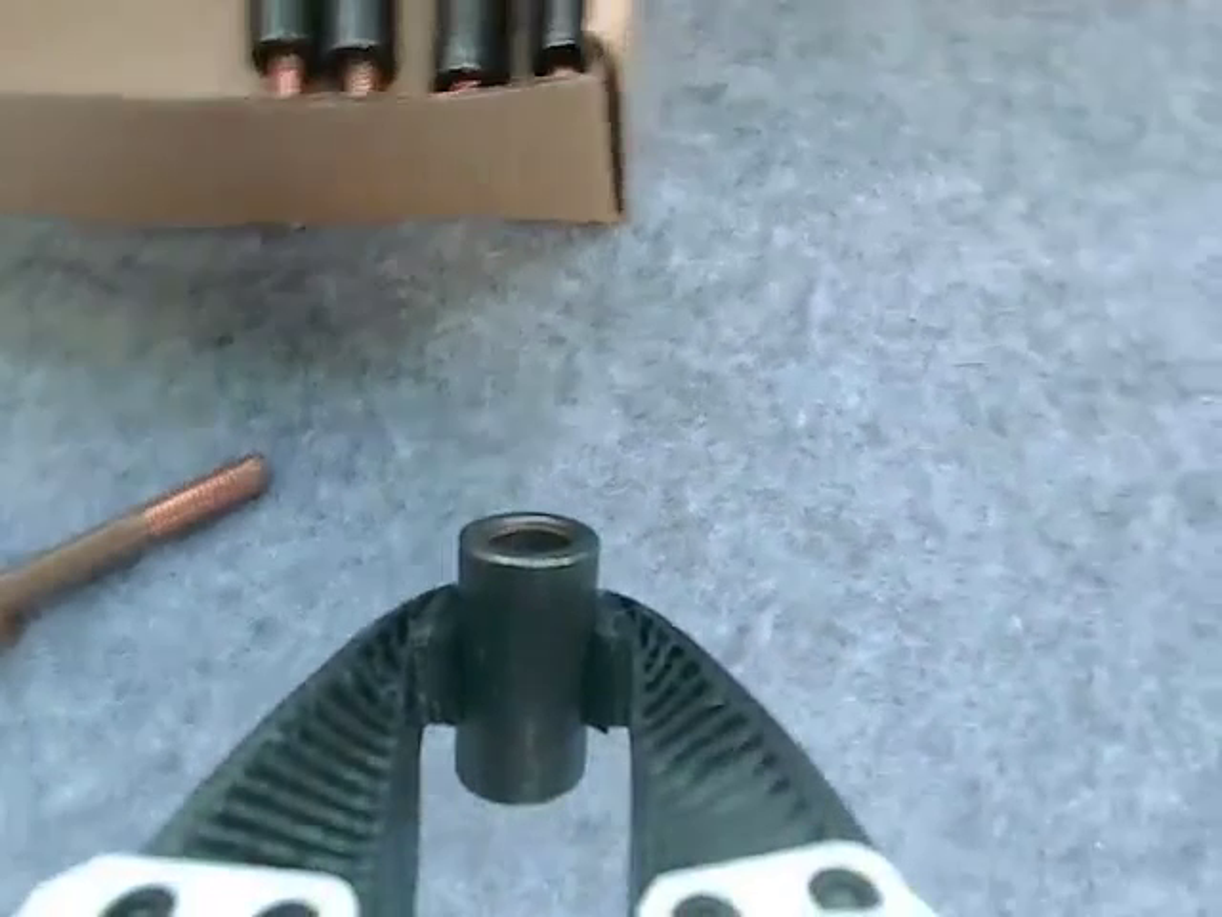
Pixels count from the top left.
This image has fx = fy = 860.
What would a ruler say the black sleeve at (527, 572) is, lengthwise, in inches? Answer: Roughly 1.6 inches.
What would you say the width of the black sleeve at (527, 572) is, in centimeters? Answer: Roughly 1.7 centimeters.
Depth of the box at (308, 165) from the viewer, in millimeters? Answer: Roughly 178 millimeters.
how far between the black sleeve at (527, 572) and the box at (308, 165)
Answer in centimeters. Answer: Roughly 11.3 centimeters.
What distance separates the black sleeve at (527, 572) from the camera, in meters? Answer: Roughly 0.112 meters.
